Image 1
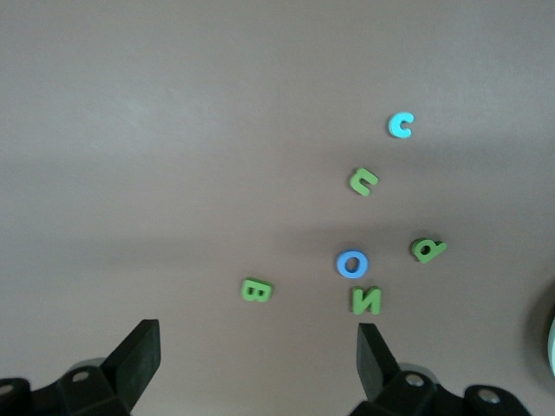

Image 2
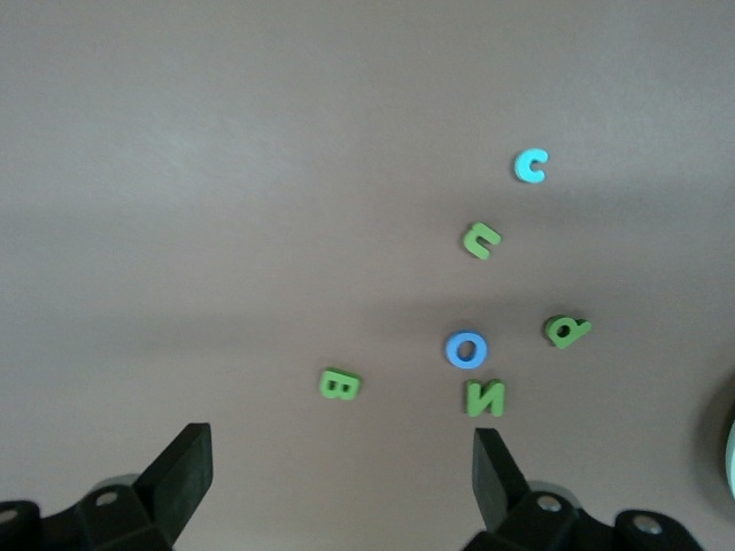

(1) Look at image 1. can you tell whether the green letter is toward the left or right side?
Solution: right
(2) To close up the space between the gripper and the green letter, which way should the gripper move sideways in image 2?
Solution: right
